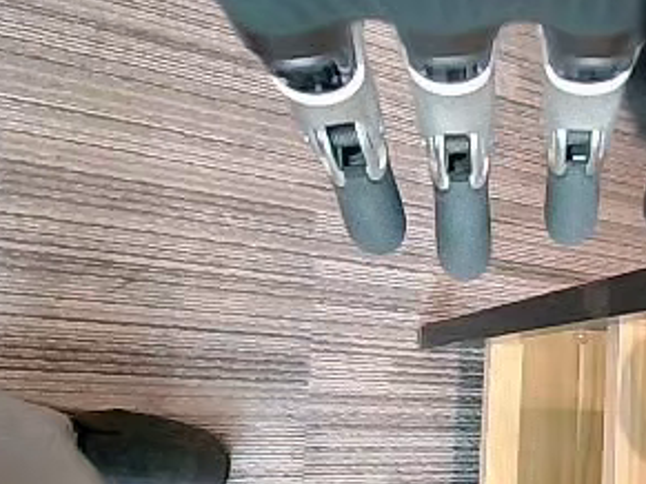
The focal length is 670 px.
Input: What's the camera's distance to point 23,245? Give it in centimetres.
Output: It's 55.8 cm away.
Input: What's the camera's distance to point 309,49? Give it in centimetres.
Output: It's 11.8 cm away.
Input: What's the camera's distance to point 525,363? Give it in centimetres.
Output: It's 51.9 cm away.
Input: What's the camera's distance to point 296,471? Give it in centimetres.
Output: It's 57.0 cm away.
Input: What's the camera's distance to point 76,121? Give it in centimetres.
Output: It's 58.2 cm away.
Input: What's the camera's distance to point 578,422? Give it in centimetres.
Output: It's 45.9 cm away.
